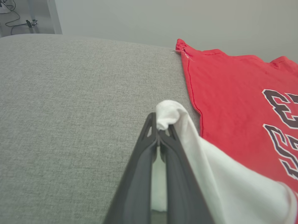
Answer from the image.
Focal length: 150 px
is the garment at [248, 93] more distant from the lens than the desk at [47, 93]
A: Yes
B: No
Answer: A: Yes
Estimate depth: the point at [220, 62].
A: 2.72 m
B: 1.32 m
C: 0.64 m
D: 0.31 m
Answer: D: 0.31 m
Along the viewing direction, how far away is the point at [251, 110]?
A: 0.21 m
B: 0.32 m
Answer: A: 0.21 m
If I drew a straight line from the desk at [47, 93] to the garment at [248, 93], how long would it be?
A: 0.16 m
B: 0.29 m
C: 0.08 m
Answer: B: 0.29 m
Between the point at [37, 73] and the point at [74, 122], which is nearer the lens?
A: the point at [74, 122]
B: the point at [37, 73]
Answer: A: the point at [74, 122]
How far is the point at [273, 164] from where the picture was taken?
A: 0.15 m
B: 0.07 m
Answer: A: 0.15 m
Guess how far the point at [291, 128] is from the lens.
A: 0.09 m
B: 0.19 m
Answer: B: 0.19 m
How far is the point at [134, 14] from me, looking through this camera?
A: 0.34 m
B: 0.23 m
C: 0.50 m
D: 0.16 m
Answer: C: 0.50 m
